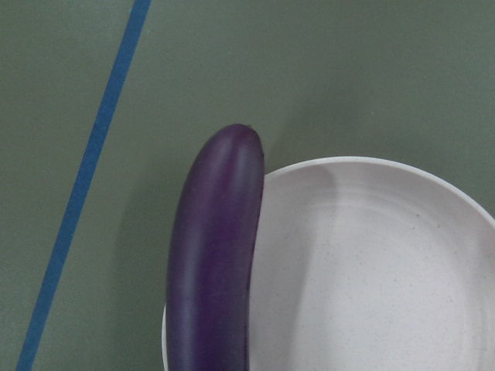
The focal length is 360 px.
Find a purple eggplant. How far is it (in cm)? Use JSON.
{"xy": [213, 233], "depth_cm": 15.4}
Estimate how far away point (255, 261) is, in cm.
21.5
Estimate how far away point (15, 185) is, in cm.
23.5
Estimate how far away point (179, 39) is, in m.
0.224
